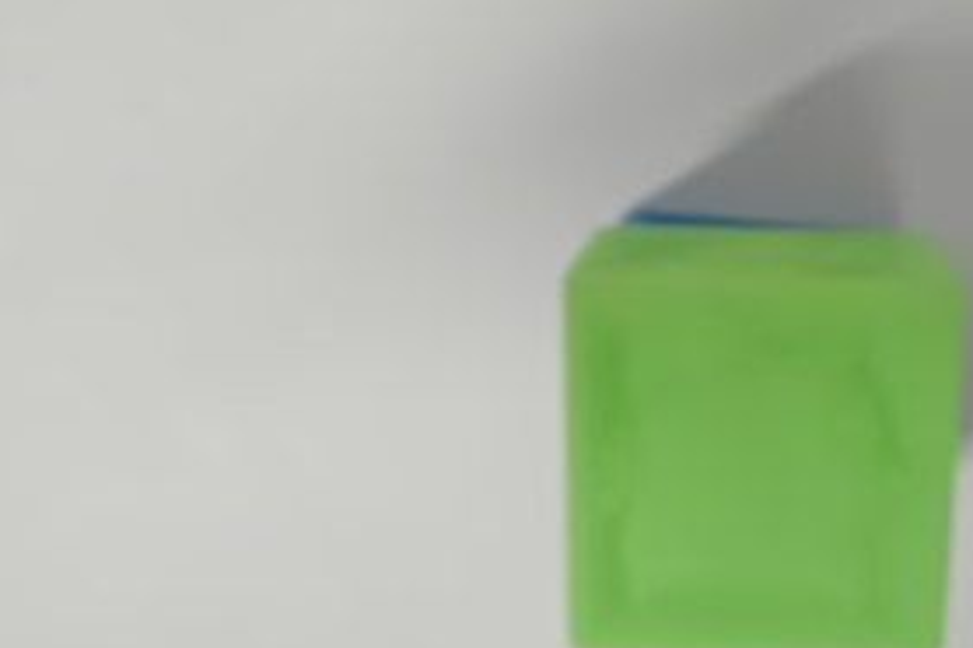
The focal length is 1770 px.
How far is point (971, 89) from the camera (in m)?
0.326
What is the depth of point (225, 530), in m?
0.353
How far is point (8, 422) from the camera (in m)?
0.347
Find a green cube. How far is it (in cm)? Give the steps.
Location: (761, 373)
Edge pixels: (571, 438), (953, 448)
Apparent size = √((953 − 571)² + (448 − 438)²) = 382 px
Actual size ≈ 5.1 cm
Depth = focal length × actual size / apparent size = 1770 × 5.1 / 382 = 23.6 cm
